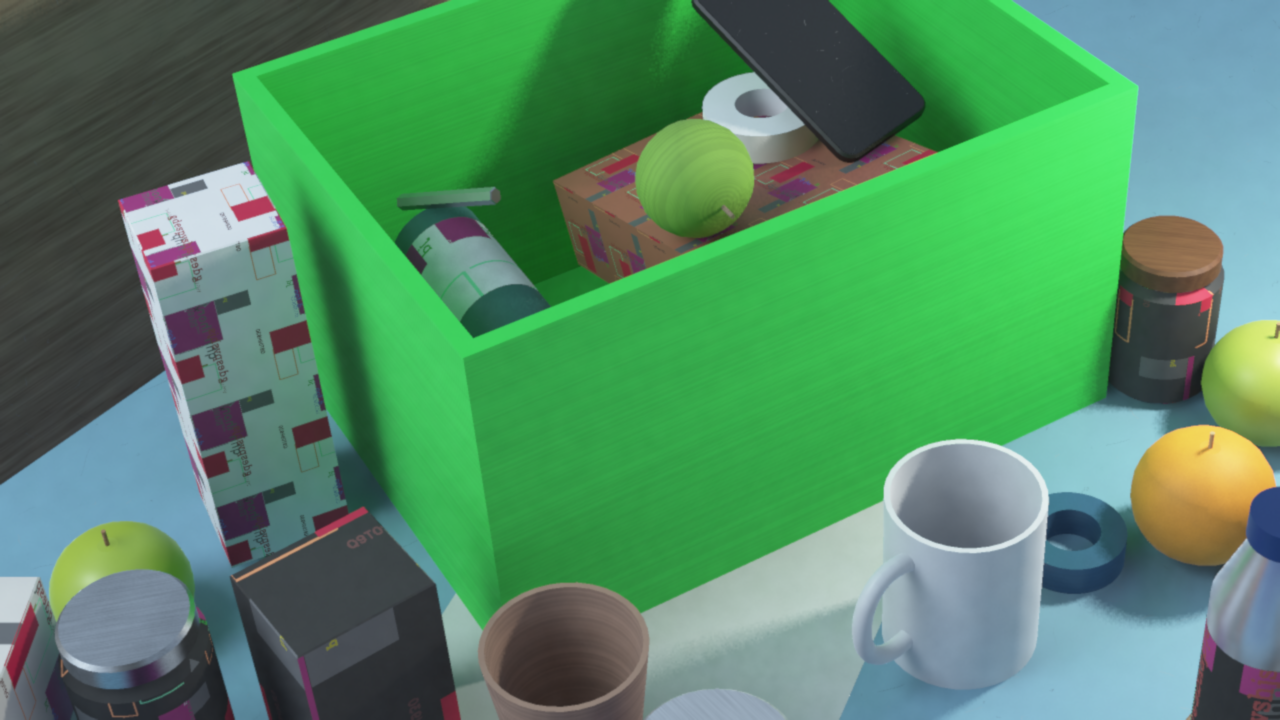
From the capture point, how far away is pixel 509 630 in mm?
1022

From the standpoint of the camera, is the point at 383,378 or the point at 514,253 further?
the point at 514,253

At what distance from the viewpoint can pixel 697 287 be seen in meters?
1.027

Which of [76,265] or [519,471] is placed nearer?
[519,471]

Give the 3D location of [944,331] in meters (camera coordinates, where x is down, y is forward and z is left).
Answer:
(-0.016, 1.142, -0.166)

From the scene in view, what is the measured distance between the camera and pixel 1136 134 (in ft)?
4.788

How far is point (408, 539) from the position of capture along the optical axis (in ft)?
3.934

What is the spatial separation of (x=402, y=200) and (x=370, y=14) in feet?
1.444

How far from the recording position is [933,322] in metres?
1.133

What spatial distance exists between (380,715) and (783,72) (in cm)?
44.0

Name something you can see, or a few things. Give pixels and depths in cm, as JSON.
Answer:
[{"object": "jar", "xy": [1165, 308], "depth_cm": 119.1}, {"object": "mug", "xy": [953, 590], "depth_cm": 104.1}]

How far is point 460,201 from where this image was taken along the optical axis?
1.202 m

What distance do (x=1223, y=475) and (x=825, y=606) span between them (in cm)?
22.2

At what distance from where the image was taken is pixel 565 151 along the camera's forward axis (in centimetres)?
132.0

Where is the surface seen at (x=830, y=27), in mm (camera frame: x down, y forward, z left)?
(-195, 1224, -112)

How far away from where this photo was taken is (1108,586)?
3.726 feet

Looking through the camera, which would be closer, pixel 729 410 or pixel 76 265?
pixel 729 410

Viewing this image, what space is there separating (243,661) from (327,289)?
0.688ft
